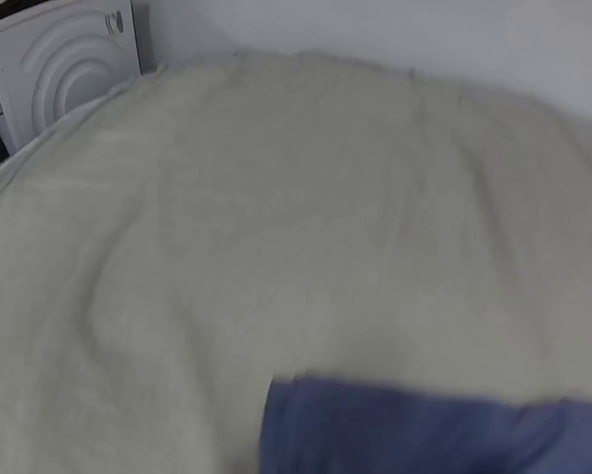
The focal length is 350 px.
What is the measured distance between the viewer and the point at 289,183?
356mm

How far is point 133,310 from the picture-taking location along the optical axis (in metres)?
0.24

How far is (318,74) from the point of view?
0.75m

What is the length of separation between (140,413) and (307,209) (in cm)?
21.5

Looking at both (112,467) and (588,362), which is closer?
(112,467)

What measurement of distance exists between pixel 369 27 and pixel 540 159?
75.2 cm

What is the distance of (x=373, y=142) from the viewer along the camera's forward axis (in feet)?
1.41

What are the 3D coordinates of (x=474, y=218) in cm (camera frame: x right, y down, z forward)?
(16.5, -2.4, 30.1)

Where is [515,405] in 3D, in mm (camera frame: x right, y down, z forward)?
(129, 96, 160)

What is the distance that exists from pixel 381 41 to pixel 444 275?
0.96 m

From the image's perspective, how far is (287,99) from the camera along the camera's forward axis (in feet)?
1.92

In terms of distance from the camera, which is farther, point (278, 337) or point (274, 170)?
point (274, 170)

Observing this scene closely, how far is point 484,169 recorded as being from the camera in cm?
37.9

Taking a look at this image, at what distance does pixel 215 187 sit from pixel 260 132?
0.464 ft

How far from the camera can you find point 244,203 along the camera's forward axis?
335 mm

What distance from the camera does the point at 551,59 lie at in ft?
2.52

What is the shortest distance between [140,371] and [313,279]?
0.14m

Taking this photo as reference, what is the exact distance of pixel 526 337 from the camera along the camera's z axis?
0.20m

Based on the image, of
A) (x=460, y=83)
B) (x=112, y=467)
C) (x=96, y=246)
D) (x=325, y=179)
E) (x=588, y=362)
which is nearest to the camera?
(x=112, y=467)

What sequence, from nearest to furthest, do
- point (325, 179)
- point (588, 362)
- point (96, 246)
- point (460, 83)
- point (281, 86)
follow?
point (588, 362) → point (96, 246) → point (325, 179) → point (281, 86) → point (460, 83)

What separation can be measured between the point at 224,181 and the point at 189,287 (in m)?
0.15

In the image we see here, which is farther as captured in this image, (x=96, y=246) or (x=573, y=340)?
(x=96, y=246)

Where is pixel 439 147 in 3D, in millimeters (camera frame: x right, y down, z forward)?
(177, -123, 421)
